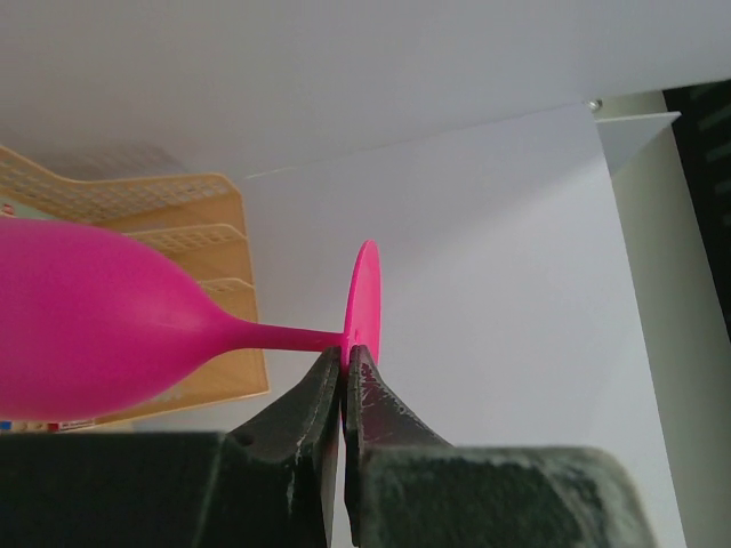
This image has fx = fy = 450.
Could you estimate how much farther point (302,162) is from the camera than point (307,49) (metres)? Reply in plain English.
I'd say 0.312m.
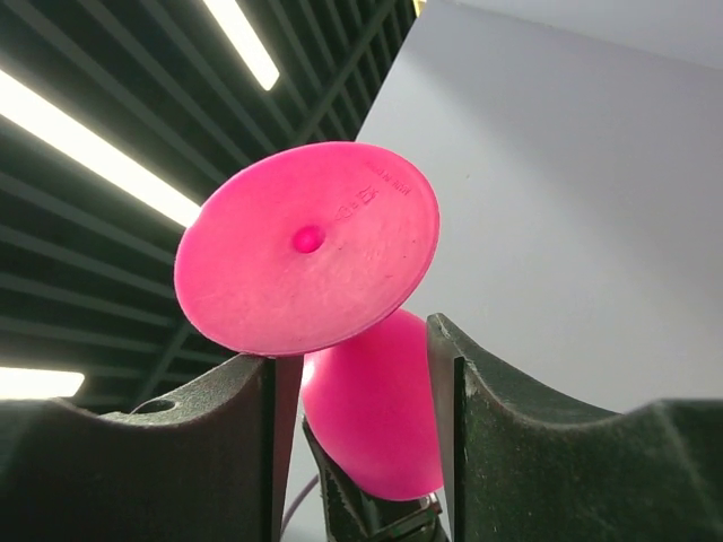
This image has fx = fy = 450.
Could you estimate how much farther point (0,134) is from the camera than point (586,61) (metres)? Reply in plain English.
I'd say 0.602m.
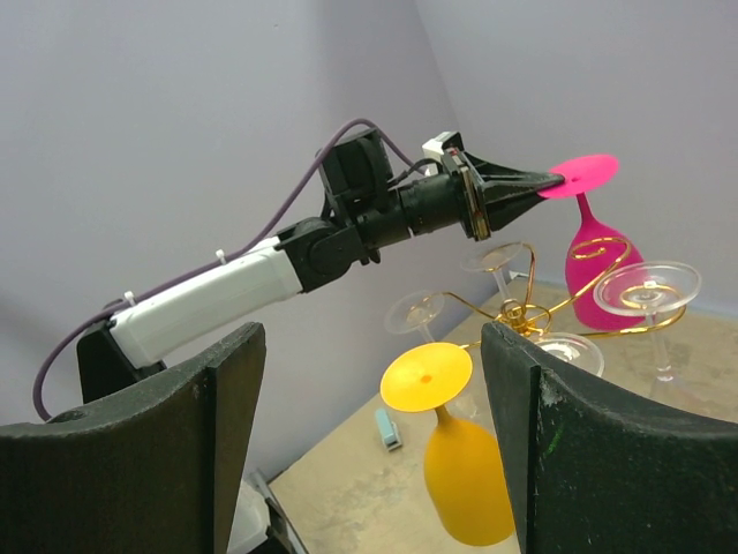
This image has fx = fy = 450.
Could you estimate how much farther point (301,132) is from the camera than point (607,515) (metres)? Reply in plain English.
I'd say 0.763m.
